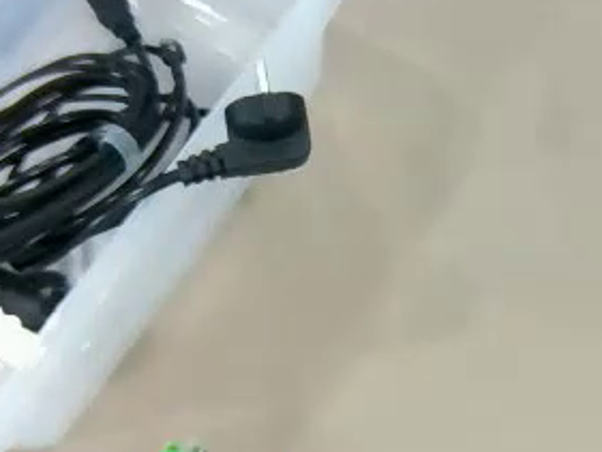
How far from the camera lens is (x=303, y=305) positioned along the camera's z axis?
43.6cm

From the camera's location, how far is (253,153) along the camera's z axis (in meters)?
0.33

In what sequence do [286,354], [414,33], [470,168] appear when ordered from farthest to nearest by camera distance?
1. [414,33]
2. [470,168]
3. [286,354]

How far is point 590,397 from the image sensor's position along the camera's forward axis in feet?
1.30

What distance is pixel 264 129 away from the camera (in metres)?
0.33

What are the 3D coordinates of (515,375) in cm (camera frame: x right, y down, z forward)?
(11.5, 8.2, 40.6)

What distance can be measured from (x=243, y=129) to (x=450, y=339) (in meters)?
0.17

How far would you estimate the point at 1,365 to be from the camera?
0.43m

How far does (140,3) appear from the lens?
1.692 ft

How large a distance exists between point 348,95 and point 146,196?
187mm

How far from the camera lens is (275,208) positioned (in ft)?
1.51

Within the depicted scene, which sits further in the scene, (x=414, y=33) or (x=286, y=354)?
(x=414, y=33)

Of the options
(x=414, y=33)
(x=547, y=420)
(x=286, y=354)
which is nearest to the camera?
(x=547, y=420)

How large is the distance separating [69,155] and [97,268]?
0.352 feet

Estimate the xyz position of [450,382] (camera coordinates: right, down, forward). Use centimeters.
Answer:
(8.0, 8.5, 40.9)

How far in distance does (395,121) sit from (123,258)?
0.676 ft

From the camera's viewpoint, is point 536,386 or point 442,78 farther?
point 442,78

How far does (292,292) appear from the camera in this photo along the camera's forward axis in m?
0.44

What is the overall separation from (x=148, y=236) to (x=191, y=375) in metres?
0.11

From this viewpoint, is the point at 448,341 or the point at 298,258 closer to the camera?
the point at 448,341

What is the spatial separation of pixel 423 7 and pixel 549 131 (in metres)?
0.12

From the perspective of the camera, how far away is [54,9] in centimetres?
49.1

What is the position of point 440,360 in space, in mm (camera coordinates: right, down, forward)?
(75, 74, 414)
